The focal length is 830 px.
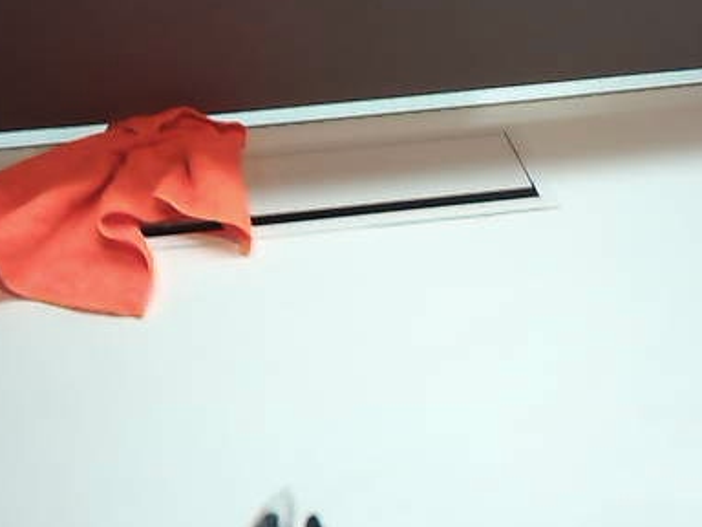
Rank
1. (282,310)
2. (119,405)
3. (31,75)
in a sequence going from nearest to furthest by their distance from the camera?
1. (119,405)
2. (282,310)
3. (31,75)

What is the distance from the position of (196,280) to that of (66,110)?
0.205 meters

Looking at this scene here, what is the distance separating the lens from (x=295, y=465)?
436 millimetres

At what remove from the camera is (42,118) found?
2.140 ft

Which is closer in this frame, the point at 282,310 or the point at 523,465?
the point at 523,465

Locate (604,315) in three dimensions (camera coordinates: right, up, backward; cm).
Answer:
(15.6, -3.2, -51.1)

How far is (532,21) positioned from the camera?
2.113 ft

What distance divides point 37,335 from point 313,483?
0.205 meters

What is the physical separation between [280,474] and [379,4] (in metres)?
0.359

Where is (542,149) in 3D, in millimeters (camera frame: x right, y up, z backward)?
(152, 91, -654)

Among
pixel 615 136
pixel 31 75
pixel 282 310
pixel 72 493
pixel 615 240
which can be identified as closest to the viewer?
pixel 72 493

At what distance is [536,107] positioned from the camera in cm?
70.4

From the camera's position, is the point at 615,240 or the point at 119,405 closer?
the point at 119,405

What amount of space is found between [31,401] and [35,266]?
10.9 cm

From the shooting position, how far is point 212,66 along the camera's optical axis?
637 millimetres

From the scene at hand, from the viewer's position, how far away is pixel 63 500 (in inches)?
16.76

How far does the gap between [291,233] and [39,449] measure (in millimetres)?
217

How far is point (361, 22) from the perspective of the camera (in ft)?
2.055

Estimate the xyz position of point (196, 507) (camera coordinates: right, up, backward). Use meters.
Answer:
(-0.076, -0.120, -0.419)

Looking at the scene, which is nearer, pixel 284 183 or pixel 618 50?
pixel 284 183

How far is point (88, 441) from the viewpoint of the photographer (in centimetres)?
45.2

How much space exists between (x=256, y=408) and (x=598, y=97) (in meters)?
0.428

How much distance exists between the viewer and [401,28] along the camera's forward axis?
63.3 centimetres
